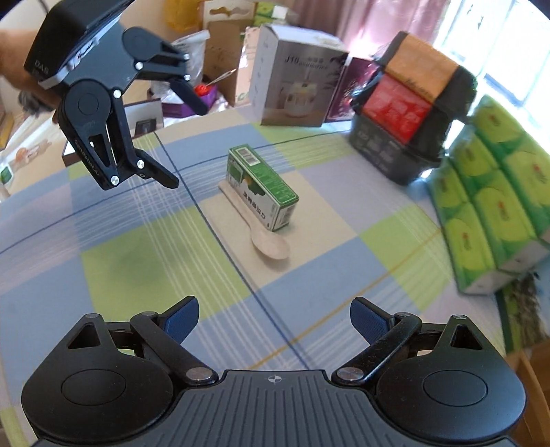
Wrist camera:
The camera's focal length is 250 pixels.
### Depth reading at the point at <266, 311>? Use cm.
27.0 cm.

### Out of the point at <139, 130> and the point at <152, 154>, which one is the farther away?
The point at <139, 130>.

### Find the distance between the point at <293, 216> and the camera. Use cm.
35.0 cm.

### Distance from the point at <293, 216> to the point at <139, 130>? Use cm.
73.3 cm.

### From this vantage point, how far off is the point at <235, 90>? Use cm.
101.1 cm.

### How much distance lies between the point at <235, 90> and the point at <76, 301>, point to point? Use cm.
107.6 cm.

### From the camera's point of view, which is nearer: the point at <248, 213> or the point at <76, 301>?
The point at <76, 301>.

